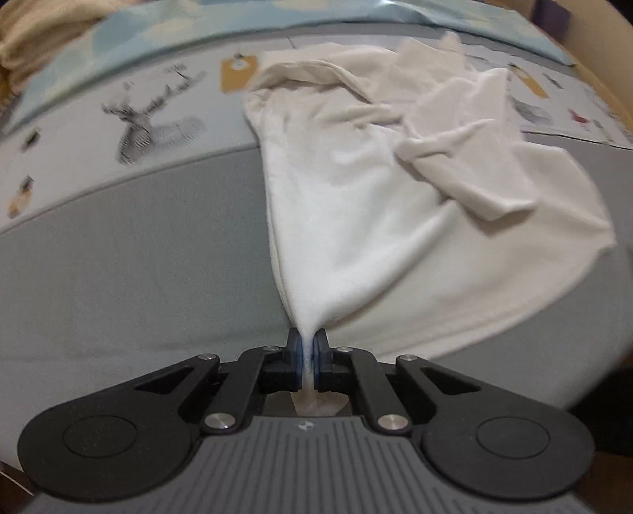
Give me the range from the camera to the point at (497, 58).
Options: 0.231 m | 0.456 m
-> 0.456 m
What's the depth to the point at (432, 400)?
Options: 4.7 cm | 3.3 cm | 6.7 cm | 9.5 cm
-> 6.7 cm
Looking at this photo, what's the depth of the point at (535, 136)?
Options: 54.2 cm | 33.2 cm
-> 33.2 cm
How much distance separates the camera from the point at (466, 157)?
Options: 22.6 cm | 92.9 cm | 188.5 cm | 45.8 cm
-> 22.6 cm
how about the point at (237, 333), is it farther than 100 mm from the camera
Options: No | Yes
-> Yes
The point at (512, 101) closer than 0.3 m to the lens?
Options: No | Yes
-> No
